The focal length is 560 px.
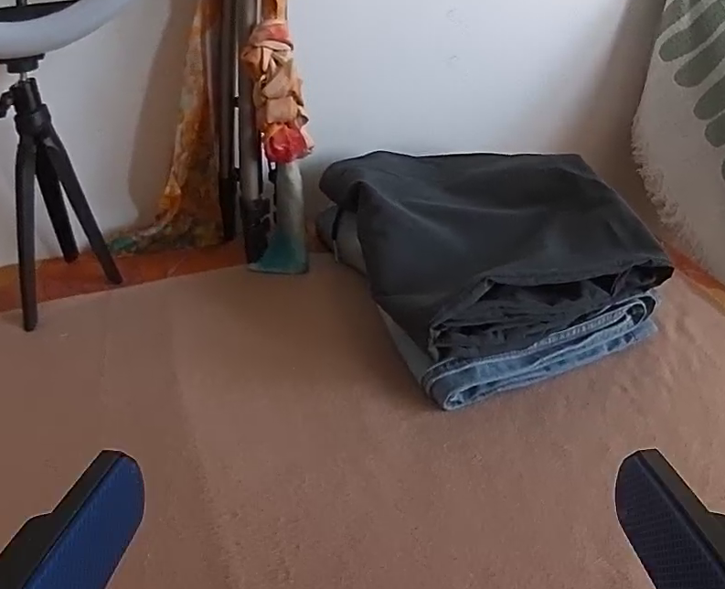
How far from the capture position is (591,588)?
0.887 ft

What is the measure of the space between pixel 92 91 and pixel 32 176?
10.3 centimetres

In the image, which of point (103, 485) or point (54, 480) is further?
point (54, 480)

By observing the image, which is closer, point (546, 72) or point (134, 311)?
point (134, 311)

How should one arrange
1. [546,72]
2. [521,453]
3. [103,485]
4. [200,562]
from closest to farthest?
[103,485] → [200,562] → [521,453] → [546,72]

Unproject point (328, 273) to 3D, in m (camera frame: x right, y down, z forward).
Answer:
(-0.031, -0.019, 0.510)

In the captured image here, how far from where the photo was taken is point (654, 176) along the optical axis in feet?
2.093

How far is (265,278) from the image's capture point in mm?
494

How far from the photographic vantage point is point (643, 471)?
0.094 meters

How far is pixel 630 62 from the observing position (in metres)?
0.643

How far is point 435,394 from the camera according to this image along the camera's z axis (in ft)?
1.227

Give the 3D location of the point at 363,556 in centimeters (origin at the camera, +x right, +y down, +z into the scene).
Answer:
(0.0, 14.4, 28.6)

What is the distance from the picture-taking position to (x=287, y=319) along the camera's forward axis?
45.0 centimetres

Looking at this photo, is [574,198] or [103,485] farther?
[574,198]

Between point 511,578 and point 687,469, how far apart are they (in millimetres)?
158

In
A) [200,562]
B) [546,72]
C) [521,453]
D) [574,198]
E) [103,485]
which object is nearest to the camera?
[103,485]

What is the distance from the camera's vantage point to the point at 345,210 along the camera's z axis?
1.655 ft

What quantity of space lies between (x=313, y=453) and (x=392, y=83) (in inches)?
15.06

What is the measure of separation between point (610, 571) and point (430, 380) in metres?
0.172

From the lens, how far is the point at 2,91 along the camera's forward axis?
372 millimetres

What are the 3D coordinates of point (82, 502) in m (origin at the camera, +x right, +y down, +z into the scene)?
(-0.049, 0.036, 0.085)

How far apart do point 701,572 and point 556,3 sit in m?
0.643

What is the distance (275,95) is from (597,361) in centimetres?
33.3
